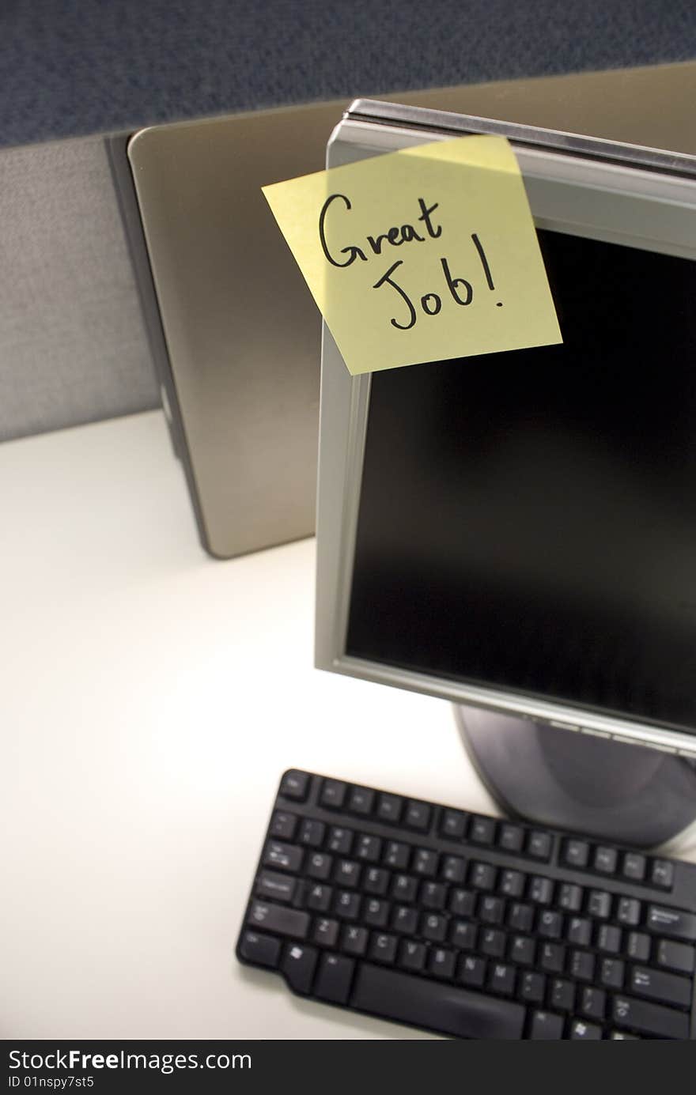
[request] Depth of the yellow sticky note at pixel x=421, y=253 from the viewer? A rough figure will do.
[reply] 44 centimetres
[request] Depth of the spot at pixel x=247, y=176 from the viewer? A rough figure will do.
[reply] 55 centimetres
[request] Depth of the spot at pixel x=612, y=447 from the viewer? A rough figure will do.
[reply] 50 centimetres
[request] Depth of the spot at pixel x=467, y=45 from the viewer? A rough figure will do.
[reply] 39 centimetres
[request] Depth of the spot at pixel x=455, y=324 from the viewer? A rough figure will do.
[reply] 46 centimetres
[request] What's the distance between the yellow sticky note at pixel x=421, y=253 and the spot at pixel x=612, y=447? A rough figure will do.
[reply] 12 centimetres
